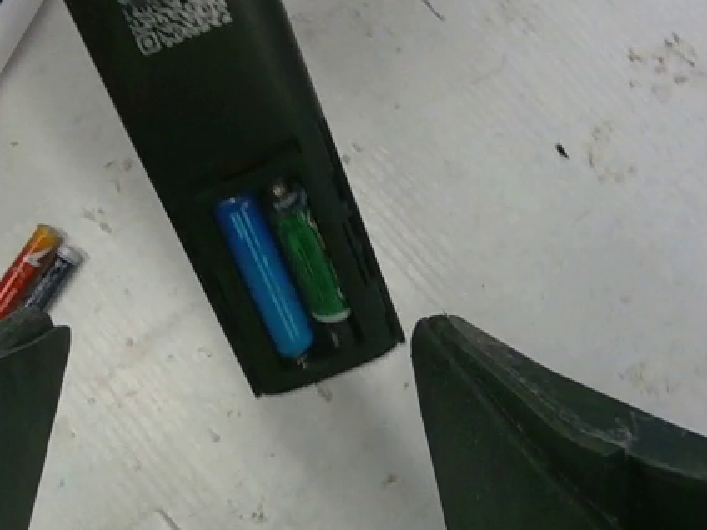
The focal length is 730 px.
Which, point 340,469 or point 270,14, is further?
point 340,469

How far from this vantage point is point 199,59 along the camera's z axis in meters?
0.14

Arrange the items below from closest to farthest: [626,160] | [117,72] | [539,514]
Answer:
[539,514], [117,72], [626,160]

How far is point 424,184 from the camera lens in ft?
0.98

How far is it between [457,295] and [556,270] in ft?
0.13

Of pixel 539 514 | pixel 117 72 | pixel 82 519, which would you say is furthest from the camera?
pixel 82 519

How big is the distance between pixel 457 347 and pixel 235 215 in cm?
5.4

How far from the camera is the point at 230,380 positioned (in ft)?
0.94

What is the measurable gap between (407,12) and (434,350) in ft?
0.68

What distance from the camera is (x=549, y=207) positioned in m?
0.30

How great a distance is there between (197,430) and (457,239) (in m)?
0.13

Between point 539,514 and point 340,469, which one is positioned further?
point 340,469

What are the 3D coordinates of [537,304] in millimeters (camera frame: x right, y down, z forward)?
(70, 15, 294)

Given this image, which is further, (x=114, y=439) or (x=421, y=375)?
(x=114, y=439)

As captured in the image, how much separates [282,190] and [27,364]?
61 millimetres

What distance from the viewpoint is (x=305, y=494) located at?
0.28 metres

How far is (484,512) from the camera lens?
0.371 ft

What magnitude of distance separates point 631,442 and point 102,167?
25.6 cm

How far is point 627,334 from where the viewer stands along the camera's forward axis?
29.4 cm

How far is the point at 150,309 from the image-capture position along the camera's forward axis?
287 mm

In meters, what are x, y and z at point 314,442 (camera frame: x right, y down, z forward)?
(-0.016, 0.068, 0.283)

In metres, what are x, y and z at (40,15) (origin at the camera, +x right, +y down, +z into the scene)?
(-0.138, -0.111, 0.301)

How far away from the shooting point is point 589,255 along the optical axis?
0.974ft
